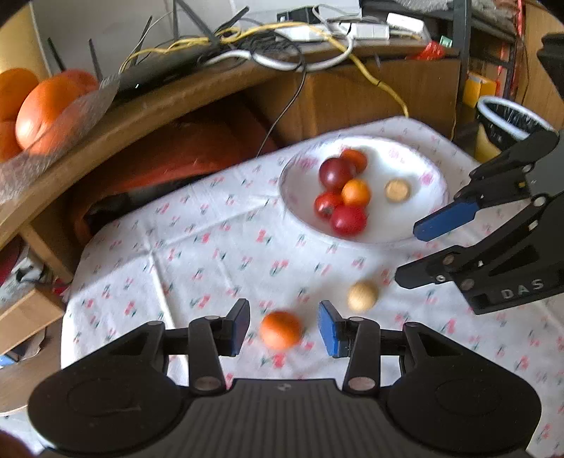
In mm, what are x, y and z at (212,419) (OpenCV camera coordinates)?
(-16, 38, 47)

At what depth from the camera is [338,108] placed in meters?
0.348

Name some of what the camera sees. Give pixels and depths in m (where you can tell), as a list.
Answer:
- small orange fruit (281, 329): 0.179 m
- white floral plate (402, 221): 0.249 m
- lined bin (508, 116)
- tan round fruit (362, 297): 0.193 m
- curved wooden shelf (148, 105): 0.218 m

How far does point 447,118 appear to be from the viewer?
482 mm

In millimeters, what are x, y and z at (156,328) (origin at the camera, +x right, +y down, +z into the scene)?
(-47, 31, 86)

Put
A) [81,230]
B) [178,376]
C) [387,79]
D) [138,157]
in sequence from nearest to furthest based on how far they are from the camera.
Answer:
[178,376] → [81,230] → [138,157] → [387,79]

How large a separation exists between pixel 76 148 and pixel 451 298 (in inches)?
15.08

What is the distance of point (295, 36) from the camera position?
39.8cm

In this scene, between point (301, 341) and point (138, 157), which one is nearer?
point (301, 341)

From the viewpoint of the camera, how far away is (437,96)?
42.3 centimetres

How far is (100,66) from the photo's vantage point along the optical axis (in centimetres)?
34.0

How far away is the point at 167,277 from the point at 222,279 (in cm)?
6.1

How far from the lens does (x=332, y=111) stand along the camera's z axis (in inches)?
13.66

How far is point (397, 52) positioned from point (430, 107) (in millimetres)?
160

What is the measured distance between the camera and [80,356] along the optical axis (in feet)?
0.615

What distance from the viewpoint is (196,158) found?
32.2cm

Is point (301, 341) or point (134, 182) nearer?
point (301, 341)

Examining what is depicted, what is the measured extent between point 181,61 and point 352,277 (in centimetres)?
35.7
